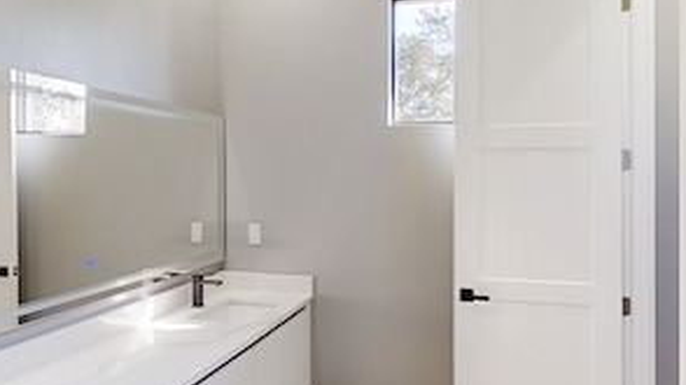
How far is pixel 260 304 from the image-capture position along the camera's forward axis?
3.29 meters

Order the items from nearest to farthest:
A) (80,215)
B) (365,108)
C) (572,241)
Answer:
(80,215) < (572,241) < (365,108)

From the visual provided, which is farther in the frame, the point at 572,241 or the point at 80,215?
the point at 572,241

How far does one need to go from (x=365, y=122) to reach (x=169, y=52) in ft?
3.29

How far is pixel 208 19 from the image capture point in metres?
3.64

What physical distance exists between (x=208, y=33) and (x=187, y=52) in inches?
11.1

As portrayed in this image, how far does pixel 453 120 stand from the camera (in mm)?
3297

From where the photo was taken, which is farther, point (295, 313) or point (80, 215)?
point (295, 313)

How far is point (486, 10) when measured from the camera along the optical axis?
313 centimetres

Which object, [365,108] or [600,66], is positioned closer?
[600,66]

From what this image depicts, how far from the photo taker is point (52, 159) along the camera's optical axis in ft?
7.64

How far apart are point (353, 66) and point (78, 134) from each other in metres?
1.52

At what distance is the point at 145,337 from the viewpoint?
2.67m

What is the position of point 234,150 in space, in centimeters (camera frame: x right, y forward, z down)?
(-58, 369, -22)

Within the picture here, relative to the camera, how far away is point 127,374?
2081 mm

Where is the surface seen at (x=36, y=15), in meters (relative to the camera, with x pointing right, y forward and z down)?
(-1.01, 2.32, -0.58)

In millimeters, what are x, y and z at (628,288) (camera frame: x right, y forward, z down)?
(1250, 2871, 422)

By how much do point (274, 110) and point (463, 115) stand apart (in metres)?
1.06

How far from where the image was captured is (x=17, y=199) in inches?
84.6

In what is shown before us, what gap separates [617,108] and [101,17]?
2.15 m

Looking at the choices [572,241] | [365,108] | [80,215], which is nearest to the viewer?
[80,215]

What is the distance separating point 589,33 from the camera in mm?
2972

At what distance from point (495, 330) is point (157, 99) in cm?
187
